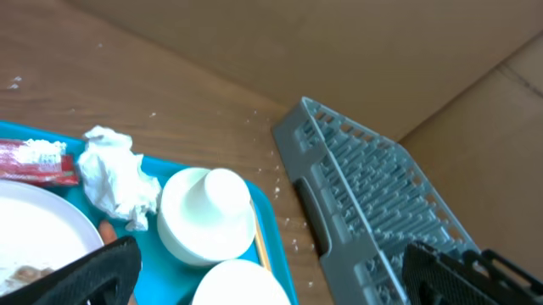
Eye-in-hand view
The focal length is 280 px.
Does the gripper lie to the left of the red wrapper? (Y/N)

N

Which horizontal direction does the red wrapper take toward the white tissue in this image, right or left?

right

